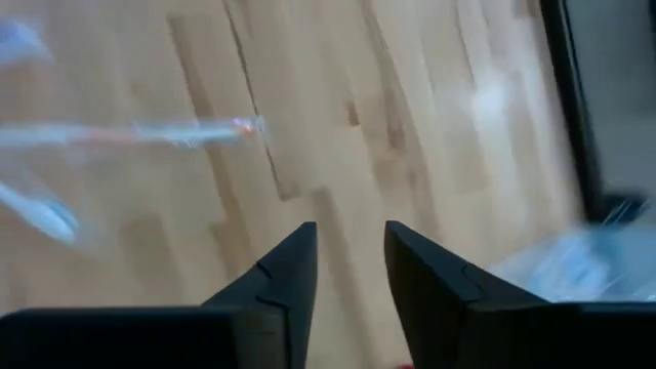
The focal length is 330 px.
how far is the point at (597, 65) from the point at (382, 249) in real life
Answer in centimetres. 37.7
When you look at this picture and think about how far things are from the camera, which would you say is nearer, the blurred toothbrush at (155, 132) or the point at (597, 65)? blurred toothbrush at (155, 132)
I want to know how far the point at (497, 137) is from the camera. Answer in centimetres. 35.7
